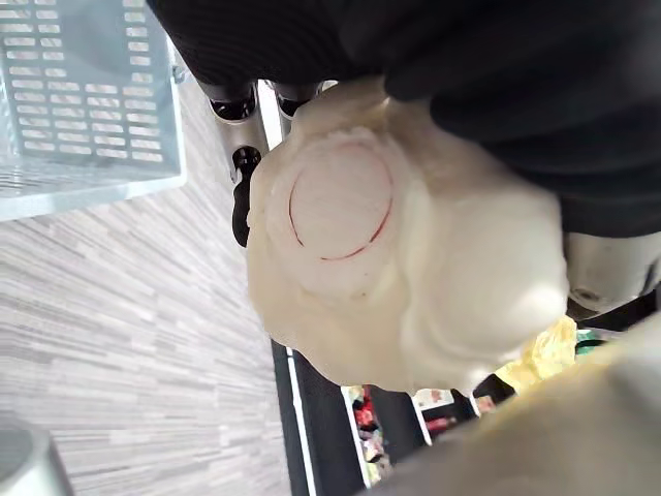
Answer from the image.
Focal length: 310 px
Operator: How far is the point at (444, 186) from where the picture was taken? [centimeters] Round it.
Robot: 7
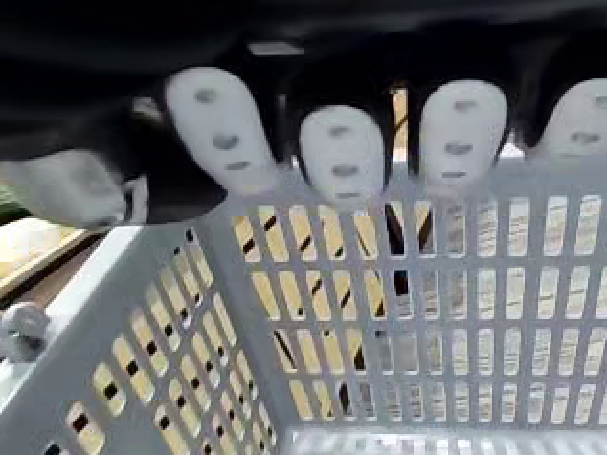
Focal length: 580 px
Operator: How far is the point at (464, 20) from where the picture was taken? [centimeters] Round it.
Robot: 7
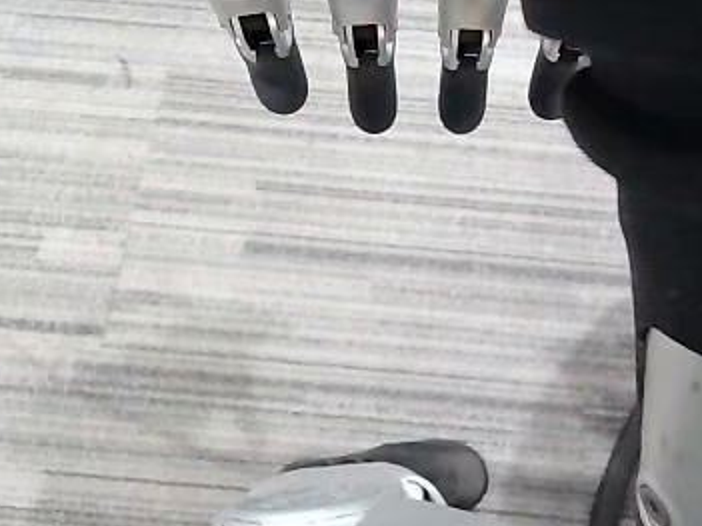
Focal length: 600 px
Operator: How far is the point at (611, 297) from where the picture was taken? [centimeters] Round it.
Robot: 56
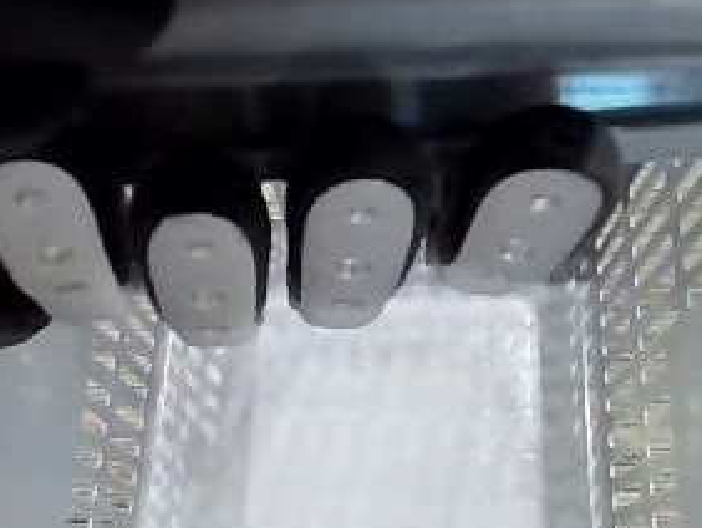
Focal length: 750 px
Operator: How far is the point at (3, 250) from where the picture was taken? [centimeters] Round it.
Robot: 8
